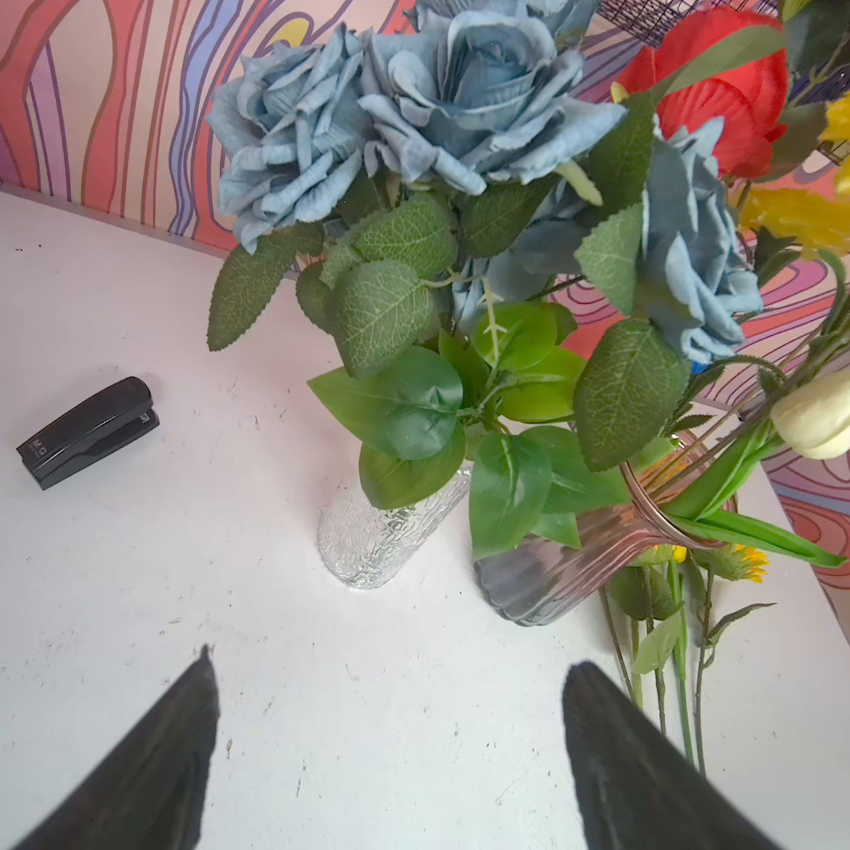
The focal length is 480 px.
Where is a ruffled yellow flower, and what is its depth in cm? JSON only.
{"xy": [798, 214], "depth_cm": 27.0}
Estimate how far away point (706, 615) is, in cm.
53.6
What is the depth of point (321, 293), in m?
0.18
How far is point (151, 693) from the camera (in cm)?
33.5
